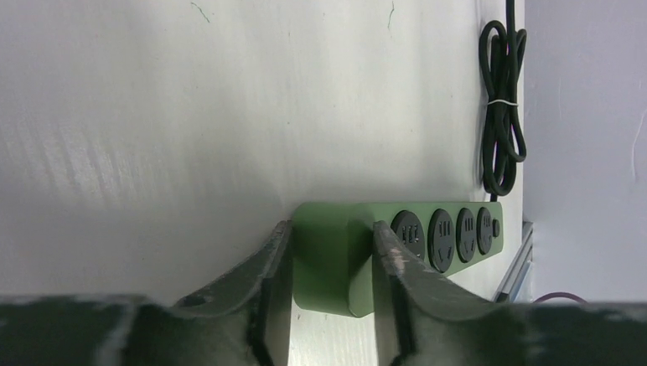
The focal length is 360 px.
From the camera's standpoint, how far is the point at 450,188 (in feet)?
0.98

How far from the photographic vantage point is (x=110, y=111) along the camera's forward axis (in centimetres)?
10.1

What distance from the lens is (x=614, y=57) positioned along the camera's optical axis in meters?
0.48

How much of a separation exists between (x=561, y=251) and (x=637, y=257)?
0.10 m

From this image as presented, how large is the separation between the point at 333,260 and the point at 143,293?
0.06 metres

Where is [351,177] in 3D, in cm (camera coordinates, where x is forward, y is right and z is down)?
(19.0, 1.5, -0.3)

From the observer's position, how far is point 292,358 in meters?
0.16

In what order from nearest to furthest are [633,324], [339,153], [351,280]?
[633,324], [351,280], [339,153]

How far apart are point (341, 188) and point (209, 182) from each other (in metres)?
0.07

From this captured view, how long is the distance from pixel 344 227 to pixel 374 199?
3.02 inches

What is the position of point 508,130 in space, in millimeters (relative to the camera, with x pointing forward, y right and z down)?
(336, 176, -50)

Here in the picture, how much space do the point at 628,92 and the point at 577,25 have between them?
0.12m

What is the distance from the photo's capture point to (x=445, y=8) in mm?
271

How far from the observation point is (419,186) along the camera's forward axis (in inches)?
9.97

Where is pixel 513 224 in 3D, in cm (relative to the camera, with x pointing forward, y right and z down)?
(49.3, 26.5, 5.7)

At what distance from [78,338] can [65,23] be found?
0.09 m

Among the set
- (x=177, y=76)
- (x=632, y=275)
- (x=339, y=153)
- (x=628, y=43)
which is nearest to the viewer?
(x=177, y=76)

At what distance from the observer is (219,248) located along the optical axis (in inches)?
5.14

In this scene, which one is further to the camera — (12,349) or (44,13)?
(44,13)

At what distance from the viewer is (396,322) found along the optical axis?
0.08 meters

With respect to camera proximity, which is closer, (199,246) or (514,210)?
(199,246)

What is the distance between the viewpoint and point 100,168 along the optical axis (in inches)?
3.94

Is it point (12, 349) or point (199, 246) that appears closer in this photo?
point (12, 349)
